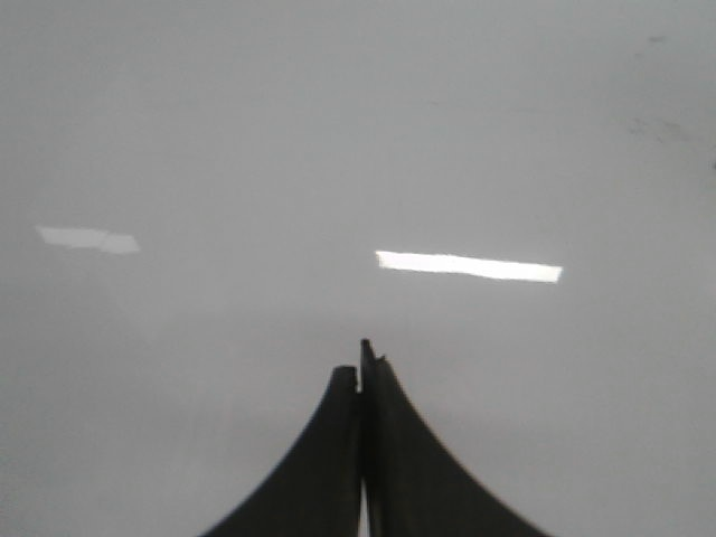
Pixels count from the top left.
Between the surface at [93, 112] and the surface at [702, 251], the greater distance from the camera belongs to the surface at [93, 112].
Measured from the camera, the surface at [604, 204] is 33cm away.
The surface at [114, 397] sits 36cm from the camera.
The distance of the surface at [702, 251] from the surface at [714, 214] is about 2cm.
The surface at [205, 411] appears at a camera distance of 35cm.
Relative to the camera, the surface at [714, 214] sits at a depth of 32cm.
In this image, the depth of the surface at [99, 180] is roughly 37cm.
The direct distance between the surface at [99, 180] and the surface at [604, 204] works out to 32cm.
